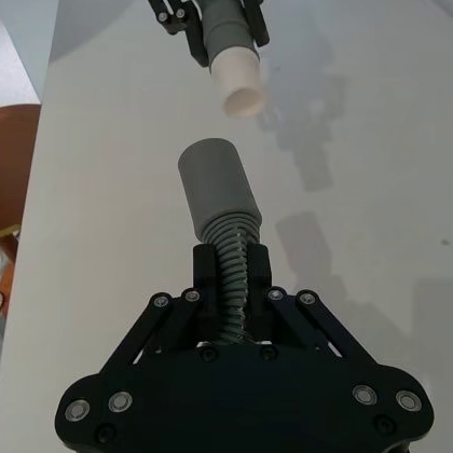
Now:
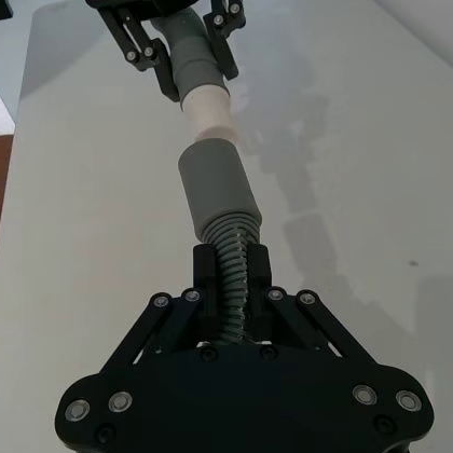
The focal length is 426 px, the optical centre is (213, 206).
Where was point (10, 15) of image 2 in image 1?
out of view
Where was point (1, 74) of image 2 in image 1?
[25, 42]
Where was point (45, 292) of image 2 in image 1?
[73, 252]
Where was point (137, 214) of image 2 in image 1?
[165, 180]
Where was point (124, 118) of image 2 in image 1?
[153, 86]
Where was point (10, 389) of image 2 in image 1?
[37, 342]
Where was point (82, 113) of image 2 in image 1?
[111, 80]
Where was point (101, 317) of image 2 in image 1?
[128, 278]
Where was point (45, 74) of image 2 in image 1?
[74, 40]
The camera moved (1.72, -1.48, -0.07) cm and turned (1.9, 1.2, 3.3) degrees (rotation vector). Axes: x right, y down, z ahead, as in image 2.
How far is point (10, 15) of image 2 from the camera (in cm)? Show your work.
In image 1: out of view, so can't triangulate
Estimated depth ~ 81.6 cm
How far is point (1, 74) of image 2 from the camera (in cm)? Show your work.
In image 1: (25, 42)
Lens distortion: small
Corrected for the turn = (25, 42) rotated by (-1.9, -1.2, -3.3) degrees = (8, 68)
Parallax in x = 8 - 1 = 7 px, too small to triangulate
Estimated depth ~ 94.3 cm
